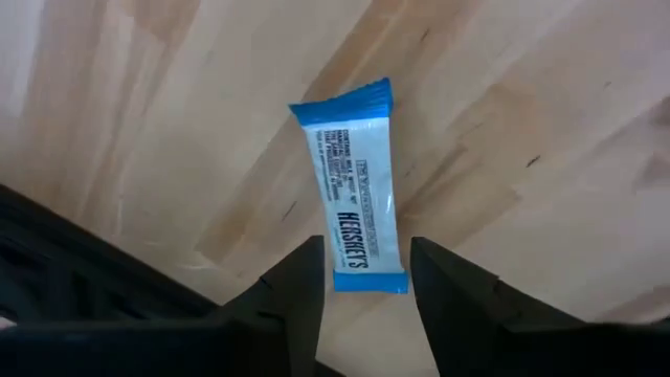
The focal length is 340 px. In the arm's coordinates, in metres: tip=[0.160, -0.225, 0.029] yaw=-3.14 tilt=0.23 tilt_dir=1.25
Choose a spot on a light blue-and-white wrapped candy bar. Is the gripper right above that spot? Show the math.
Light blue-and-white wrapped candy bar: pixel (356, 189)
Going straight down, the gripper lands at: (369, 214)
Gap right in the picture: about -0.005 m
Gap up in the picture: about 0.011 m
Picture right, in the arm's axes = (cos(yaw), sin(yaw)) = (cos(-3.14), sin(-3.14)) = (-1.000, -0.002)
Picture up, in the arm's axes = (-sin(yaw), cos(yaw)) = (0.002, -1.000)
Move = gap right * picture right + gap up * picture up = -0.005 * (-1.000, -0.002) + 0.011 * (0.002, -1.000) = (0.005, -0.011) m
New position = tip + move = (0.160, -0.225) + (0.005, -0.011) = (0.165, -0.236) m
Length of the move = sqrt(0.005^2 + (-0.011)^2) = 0.012 m
Lined up (within 0.02 m)? 0.012 < 0.02, so yes
